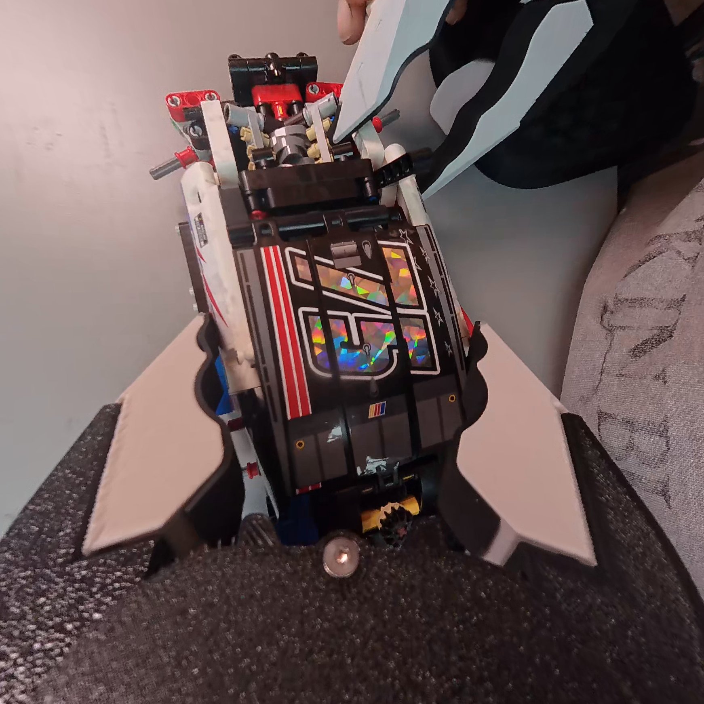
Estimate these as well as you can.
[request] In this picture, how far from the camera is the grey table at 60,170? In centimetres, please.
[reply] roughly 15.2 cm
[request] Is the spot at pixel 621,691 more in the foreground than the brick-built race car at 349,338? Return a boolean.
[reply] true
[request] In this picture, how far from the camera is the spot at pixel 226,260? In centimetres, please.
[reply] roughly 12.1 cm
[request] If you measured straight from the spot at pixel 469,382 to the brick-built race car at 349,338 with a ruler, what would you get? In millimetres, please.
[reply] roughly 40 mm
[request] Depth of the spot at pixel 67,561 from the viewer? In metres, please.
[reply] roughly 0.054 m
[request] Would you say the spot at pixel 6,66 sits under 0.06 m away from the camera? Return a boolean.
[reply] false
